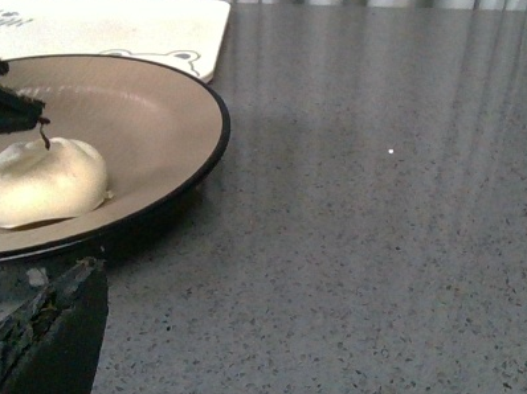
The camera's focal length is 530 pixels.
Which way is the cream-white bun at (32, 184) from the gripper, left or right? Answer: Left, I think.
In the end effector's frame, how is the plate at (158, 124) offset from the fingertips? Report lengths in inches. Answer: The TCP reaches the plate at (158, 124) after a tool-frame translation of 3.0 inches left, 3.0 inches down and 8.6 inches forward.
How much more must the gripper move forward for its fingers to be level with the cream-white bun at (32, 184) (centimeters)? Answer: 11.9 centimeters from the fingertips.
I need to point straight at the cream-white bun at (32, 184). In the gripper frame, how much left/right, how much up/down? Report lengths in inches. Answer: The gripper should go 4.4 inches left and 2.3 inches down.
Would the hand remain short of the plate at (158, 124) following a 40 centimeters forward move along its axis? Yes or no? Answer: no
